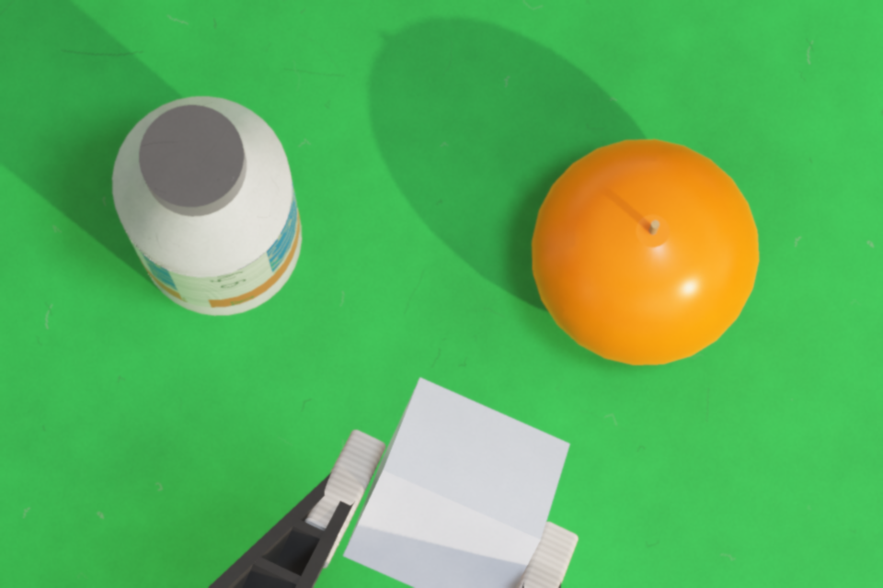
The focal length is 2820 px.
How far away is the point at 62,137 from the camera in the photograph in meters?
0.922

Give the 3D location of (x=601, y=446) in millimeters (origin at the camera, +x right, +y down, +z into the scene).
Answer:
(51, 49, 905)

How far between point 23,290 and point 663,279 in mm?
211

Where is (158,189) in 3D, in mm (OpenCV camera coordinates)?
(-80, -30, 802)

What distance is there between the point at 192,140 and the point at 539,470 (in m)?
0.174

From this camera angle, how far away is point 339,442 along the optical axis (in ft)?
2.967

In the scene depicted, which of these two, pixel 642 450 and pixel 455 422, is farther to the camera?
pixel 642 450

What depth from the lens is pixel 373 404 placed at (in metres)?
0.907

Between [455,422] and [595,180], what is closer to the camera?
[455,422]

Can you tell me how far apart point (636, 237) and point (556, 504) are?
10.1 centimetres

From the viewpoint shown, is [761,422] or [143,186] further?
[761,422]

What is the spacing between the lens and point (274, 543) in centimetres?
64.1

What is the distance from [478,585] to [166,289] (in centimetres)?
24.8

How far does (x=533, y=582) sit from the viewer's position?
2.184 ft

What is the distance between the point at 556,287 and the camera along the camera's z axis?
34.06 inches

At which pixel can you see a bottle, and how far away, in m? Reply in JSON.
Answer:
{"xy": [209, 204], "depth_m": 0.802}

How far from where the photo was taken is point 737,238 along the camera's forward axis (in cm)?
86.1

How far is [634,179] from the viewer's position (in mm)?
857
